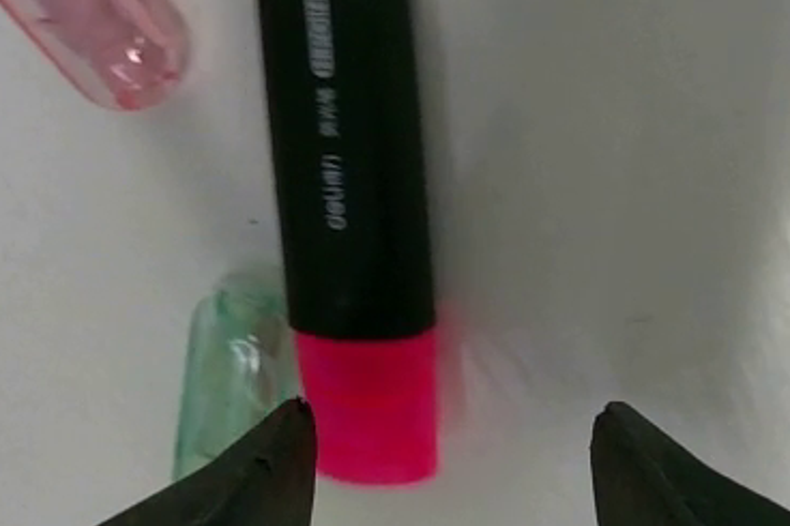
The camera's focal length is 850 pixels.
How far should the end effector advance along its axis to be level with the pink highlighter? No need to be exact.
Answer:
approx. 23 mm
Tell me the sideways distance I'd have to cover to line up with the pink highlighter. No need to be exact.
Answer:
left 17 mm
